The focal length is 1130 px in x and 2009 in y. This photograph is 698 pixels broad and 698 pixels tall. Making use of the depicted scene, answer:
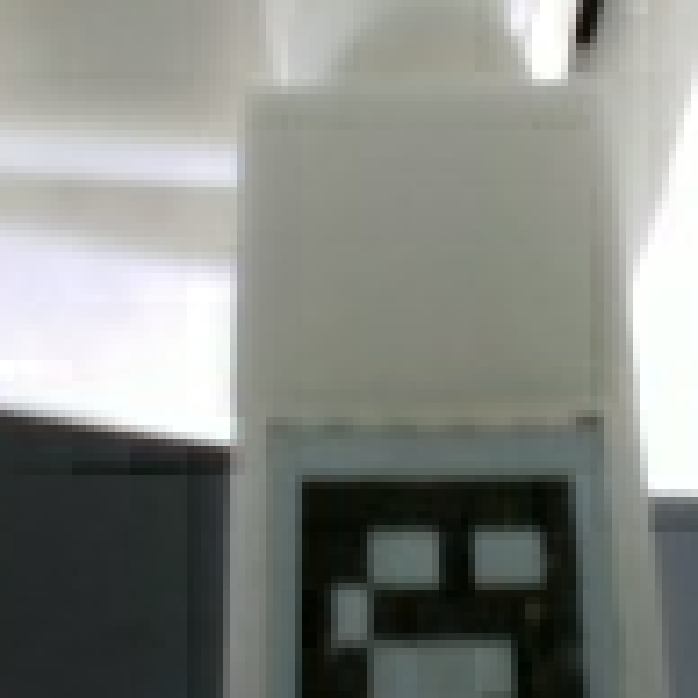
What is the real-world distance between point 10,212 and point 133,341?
0.056ft

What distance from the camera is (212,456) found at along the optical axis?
8.01 inches

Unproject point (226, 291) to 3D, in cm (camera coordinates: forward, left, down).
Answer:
(14.0, 1.5, -0.4)

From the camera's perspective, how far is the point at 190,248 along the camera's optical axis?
0.138 meters

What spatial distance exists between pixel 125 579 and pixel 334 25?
134 millimetres

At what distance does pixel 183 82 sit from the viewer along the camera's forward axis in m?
0.137

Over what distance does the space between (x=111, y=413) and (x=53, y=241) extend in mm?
18

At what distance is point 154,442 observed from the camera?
0.202 metres

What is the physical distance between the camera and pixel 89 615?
225 mm

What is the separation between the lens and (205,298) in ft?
0.462

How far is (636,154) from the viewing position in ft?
0.467

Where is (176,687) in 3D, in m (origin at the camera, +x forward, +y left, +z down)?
(0.237, 0.036, 0.040)

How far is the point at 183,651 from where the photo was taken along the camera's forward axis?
23.1cm

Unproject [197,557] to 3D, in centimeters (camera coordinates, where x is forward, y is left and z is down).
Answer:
(21.7, 2.9, 2.2)

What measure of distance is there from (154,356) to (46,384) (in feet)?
0.048

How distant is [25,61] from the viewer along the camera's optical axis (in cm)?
13.7
